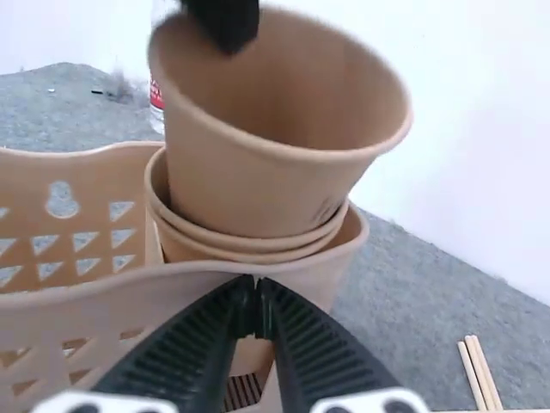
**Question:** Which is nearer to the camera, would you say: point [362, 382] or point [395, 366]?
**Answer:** point [362, 382]

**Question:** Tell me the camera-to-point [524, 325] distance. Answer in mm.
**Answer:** 378

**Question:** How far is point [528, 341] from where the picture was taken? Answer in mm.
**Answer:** 363

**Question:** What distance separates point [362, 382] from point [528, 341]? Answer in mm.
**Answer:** 367

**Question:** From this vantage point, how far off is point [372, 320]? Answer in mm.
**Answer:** 343

